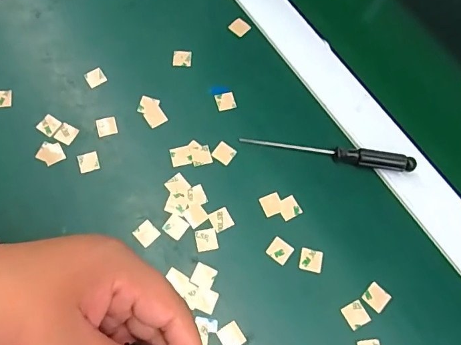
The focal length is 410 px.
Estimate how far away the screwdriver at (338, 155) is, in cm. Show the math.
Edge pixels: (239, 141), (416, 166)
Real span across the line of sight ≈ 14.0 cm
Span in the image = sqrt((416 - 239)^2 + (166 - 141)^2) = 179 px
Distance from the camera = focal length * real span / span in the image = 410 * 14.0 / 179 = 32.1 cm
